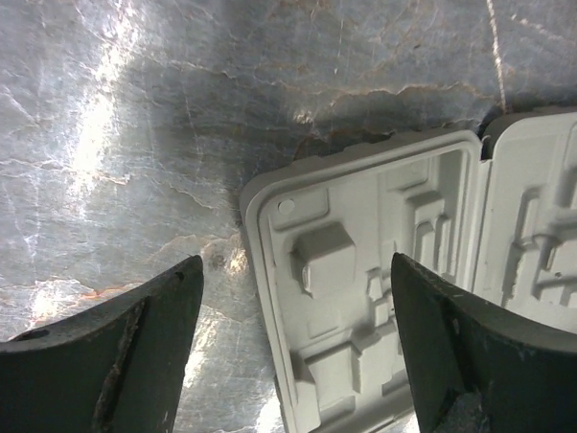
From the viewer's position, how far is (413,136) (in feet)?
0.590

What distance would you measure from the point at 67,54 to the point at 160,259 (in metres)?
0.098

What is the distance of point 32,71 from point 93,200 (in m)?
0.056

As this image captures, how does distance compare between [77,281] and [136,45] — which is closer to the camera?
[136,45]

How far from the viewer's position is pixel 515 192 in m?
0.216

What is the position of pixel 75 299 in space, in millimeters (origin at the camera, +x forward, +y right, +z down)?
(192, -108, 42)

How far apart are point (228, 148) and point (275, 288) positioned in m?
0.070

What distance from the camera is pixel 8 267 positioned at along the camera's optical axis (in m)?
0.177

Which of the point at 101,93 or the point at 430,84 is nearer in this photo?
the point at 101,93

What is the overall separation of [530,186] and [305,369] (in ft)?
0.558

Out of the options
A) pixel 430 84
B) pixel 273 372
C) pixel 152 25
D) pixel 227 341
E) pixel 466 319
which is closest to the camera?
pixel 466 319

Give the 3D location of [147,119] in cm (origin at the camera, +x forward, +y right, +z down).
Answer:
(16.2, -6.0, -4.1)

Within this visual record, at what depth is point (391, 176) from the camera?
19.0 centimetres

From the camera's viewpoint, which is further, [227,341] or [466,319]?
[227,341]

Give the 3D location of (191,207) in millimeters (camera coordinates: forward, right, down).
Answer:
(184, -47, -4)

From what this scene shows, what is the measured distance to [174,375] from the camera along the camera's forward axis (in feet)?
0.383

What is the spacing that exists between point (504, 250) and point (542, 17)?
134 mm

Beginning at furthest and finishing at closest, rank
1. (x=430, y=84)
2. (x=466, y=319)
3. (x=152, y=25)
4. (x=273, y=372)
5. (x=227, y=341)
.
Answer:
(x=273, y=372)
(x=227, y=341)
(x=430, y=84)
(x=152, y=25)
(x=466, y=319)

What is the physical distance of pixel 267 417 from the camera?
0.268 m

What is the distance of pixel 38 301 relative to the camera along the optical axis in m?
0.188

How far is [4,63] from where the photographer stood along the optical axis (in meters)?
0.142

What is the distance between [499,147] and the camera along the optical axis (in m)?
0.184

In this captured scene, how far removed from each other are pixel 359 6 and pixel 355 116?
47mm
